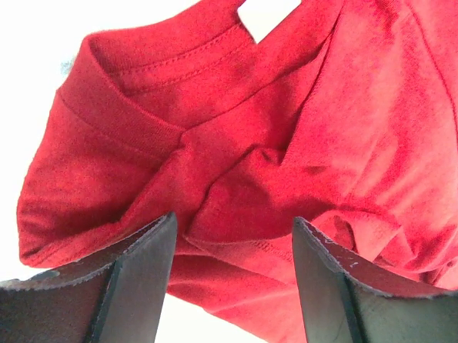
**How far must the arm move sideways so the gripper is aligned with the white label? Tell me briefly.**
Roughly 0.5 in right.

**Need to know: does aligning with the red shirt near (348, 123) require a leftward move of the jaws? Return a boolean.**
False

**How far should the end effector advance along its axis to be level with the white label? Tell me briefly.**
2.5 in ahead.

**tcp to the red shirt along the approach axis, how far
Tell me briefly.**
About 2.1 in, forward only.

